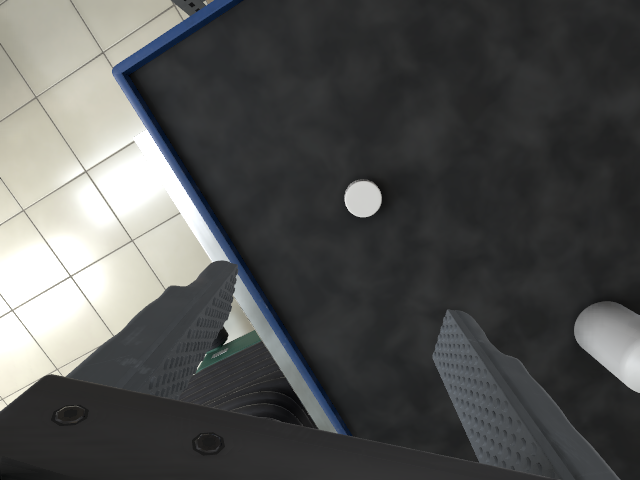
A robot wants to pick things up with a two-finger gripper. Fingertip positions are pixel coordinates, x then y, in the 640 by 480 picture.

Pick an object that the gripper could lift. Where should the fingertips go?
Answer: [[335, 209], [389, 184]]

